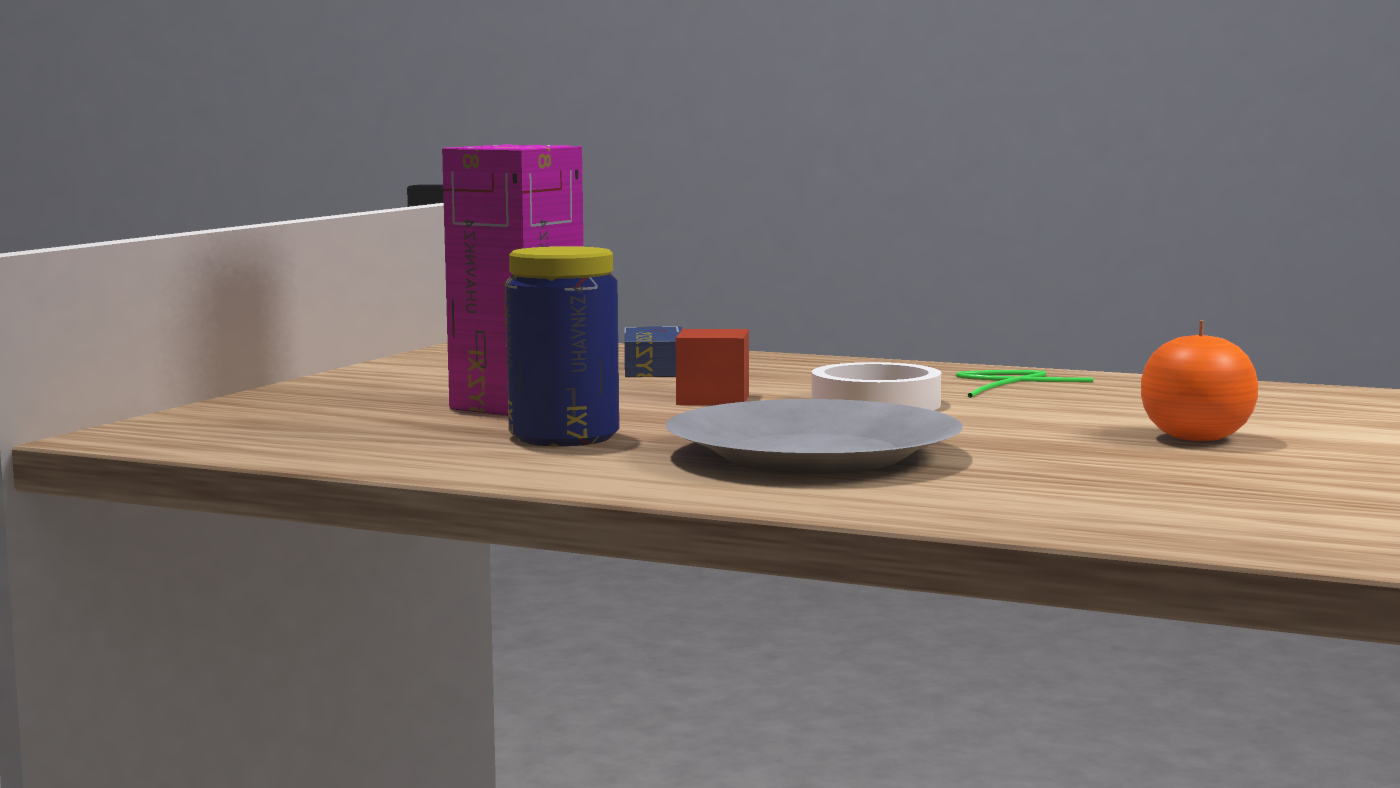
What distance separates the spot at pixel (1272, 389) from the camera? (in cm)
142 cm
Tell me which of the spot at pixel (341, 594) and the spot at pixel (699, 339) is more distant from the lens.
The spot at pixel (341, 594)
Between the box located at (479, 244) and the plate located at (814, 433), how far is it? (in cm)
28 cm
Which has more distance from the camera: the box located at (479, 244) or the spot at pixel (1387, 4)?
The spot at pixel (1387, 4)
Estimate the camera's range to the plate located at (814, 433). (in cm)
123 cm
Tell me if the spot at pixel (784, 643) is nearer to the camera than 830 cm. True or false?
True
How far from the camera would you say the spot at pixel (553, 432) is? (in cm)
121 cm
